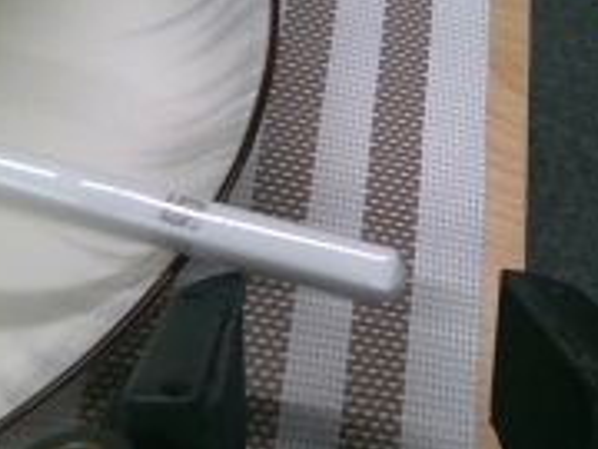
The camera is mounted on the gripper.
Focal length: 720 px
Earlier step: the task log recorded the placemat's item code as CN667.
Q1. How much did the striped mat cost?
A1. I can't tell what the mat cost from this photo.

Q2. 7 cm — is the white chopstick at <8, 177> closer than that to the camera?
A2. no

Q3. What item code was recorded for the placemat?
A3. CN667

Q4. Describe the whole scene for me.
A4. A smooth white stick-like utensil with small grey markings rests over the rim of a white dish with a dark edge. The dish sits on a woven mat with brown and white stripes, beside a light wooden edge and a dark green surface. Two dark gripper fingers reach in from the bottom of the view.

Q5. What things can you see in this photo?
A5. There is a white stick-like utensil, a white dish with a dark rim, a striped woven mat, a light wooden edge and two dark gripper fingers.

Q6. How much distance lies between the white chopstick at <8, 177> and the point at <207, 141>, point to point?
A6. 3.3 cm

